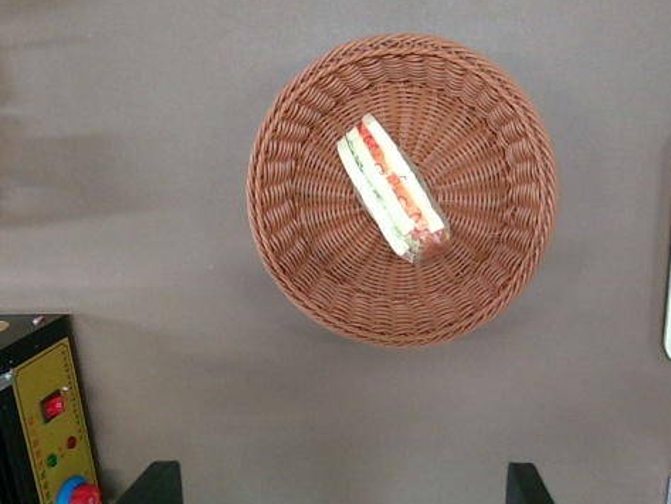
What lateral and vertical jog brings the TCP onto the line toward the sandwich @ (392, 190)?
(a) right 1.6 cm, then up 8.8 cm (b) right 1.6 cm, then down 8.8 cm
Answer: a
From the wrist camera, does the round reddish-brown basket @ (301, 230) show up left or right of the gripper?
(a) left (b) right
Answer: a
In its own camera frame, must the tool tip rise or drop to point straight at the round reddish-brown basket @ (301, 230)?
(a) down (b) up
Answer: b
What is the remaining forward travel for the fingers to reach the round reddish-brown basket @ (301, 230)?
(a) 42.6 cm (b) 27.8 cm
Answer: a
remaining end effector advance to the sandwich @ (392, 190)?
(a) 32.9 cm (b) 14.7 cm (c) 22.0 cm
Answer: a
